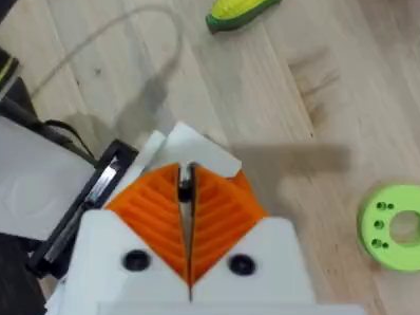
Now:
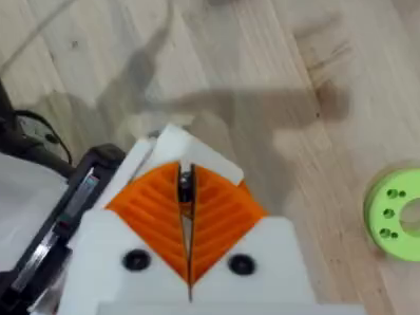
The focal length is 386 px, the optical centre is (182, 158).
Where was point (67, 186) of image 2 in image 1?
[93, 171]
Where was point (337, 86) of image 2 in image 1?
[328, 109]
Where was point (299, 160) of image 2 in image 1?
[295, 175]
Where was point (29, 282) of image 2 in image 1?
[58, 256]
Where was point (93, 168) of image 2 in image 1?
[115, 157]
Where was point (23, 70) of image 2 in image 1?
[52, 94]
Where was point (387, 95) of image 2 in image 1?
[373, 118]
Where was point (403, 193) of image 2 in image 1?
[391, 206]
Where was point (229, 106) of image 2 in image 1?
[232, 125]
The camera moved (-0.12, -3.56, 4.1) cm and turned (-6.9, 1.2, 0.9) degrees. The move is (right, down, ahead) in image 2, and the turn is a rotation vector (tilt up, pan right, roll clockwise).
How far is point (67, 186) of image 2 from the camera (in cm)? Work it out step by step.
Match in image 1: (93, 171)
Lens distortion: small
Corrected for the turn = (93, 171) rotated by (6.9, -1.2, -0.9) degrees = (84, 126)
Disparity in y = 126 - 186 = -60 px
Pixels from centre = 126 - 158 = -32 px
Depth = (focal length * move down - pixels from centre * move ahead) / disparity = (386 * (-3.56) - (-32) * 4.1) / (-60) = (-1374.16 - (-131.2)) / (-60) = -1242.96 / (-60) = 20.7 cm
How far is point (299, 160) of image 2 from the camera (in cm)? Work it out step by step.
Match in image 1: (295, 175)
Lens distortion: small
Corrected for the turn = (295, 175) rotated by (6.9, -1.2, -0.9) degrees = (286, 127)
Disparity in y = 127 - 160 = -33 px
Pixels from centre = 127 - 158 = -31 px
Depth = (focal length * move down - pixels from centre * move ahead) / disparity = (386 * (-3.56) - (-31) * 4.1) / (-33) = (-1374.16 - (-127.1)) / (-33) = -1247.06 / (-33) = 37.8 cm
